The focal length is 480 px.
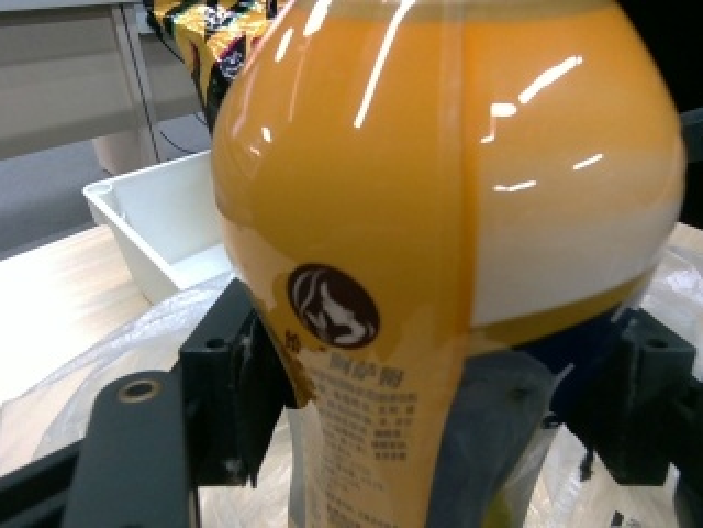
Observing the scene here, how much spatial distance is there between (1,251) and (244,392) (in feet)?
5.91

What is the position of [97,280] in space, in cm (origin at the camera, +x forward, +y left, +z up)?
(38.5, 20.0, -1.3)

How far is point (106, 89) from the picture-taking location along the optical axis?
142.7cm

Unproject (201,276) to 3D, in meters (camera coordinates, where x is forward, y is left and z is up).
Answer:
(0.388, 0.120, -0.010)

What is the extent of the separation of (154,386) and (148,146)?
1686mm

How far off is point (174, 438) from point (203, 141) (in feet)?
7.38

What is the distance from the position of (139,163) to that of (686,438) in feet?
5.99

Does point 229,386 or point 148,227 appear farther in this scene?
point 148,227

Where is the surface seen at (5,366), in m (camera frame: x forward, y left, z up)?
(0.312, 0.220, -0.065)

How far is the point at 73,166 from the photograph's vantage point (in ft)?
6.69

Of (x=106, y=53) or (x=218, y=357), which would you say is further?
(x=106, y=53)

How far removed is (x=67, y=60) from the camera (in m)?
1.33

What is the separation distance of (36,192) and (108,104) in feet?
2.12

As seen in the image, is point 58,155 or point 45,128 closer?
point 45,128

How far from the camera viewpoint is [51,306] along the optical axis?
359mm

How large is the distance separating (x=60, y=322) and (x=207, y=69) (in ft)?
0.68

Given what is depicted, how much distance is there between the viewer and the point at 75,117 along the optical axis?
1399 mm

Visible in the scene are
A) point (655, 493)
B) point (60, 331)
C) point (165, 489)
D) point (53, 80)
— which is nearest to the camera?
point (165, 489)

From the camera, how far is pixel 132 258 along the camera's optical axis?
0.32 metres

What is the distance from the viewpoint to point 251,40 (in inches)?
13.22

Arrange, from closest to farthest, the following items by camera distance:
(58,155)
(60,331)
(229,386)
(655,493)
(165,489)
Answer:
(165,489)
(229,386)
(655,493)
(60,331)
(58,155)

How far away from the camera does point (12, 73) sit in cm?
125.6

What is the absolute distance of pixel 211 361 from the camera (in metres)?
0.07
